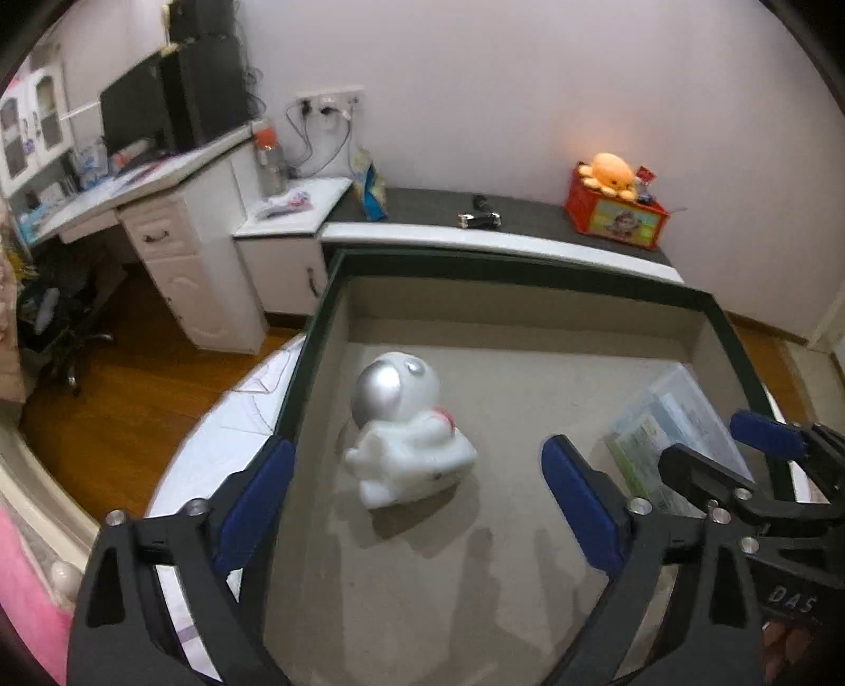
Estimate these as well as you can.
If I drag the plush octopus located at x=607, y=169 straight away from the astronaut toy located at x=406, y=438, which way does it move in the image, left or right?
Right
Which would a tape measure from the camera show a bigger reading for, the astronaut toy located at x=406, y=438 or the plush octopus located at x=607, y=169?
The plush octopus
Which thirds line could the orange tin located at x=612, y=210 reach without crossing the centre of the frame: right or left?
Right
Compared with the right side of the image, does the left side show more or less of the orange tin located at x=612, y=210?
Less
